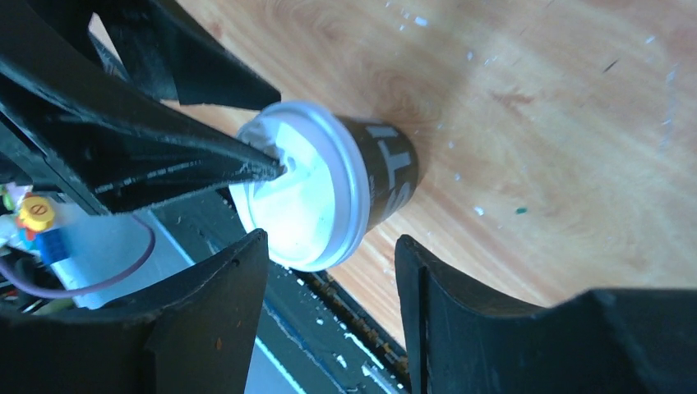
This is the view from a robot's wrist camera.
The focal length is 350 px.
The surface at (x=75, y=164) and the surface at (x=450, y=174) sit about 200 mm from each other.
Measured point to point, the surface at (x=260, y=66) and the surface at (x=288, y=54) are 33 mm apart.
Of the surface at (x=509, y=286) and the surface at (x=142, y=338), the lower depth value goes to the surface at (x=142, y=338).
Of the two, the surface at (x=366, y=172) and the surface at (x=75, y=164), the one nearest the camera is the surface at (x=75, y=164).
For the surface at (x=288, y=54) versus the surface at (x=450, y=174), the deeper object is the surface at (x=288, y=54).
